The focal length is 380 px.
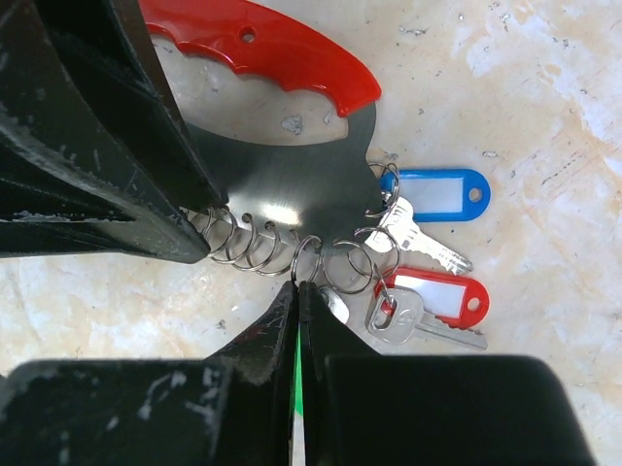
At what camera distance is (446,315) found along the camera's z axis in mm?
163

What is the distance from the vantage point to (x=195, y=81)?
15.9 cm

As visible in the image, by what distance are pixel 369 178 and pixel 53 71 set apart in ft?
0.387

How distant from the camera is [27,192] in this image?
8.9 centimetres

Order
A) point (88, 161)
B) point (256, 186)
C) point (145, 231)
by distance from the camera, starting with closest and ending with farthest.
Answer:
1. point (88, 161)
2. point (145, 231)
3. point (256, 186)

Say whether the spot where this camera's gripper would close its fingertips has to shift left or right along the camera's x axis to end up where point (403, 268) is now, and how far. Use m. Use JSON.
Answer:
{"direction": "right", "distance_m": 0.043}

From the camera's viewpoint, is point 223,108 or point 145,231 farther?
point 223,108

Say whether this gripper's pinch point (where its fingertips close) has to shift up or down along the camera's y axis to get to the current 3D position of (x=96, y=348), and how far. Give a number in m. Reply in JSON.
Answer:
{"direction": "down", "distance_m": 0.028}

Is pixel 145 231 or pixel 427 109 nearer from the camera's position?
pixel 145 231

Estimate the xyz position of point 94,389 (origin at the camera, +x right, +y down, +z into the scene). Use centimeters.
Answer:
(-1.8, 1.3, 3.1)

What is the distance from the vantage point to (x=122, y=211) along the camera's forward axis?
0.098 m

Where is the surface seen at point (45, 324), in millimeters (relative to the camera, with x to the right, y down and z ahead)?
(-113, 38, 160)

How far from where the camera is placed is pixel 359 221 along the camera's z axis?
0.524 feet

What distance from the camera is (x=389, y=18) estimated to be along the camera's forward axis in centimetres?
16.0

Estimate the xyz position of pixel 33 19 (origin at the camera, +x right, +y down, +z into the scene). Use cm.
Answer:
(-4.0, -3.1, 5.4)

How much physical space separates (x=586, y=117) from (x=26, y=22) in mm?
194

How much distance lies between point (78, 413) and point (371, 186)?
0.140 meters

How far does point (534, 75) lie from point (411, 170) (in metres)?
0.068

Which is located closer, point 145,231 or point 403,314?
point 145,231

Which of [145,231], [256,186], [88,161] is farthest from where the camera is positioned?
[256,186]

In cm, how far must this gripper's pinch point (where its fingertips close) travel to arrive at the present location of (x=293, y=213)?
3.2

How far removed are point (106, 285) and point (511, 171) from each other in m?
0.180

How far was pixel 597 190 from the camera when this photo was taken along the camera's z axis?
16.3cm

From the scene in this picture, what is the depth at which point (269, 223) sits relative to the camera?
0.160 m

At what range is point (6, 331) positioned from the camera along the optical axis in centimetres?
16.0

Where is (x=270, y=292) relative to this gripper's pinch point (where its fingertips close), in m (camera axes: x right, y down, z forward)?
(-0.013, 0.004, 0.013)

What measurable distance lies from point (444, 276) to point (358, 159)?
62mm
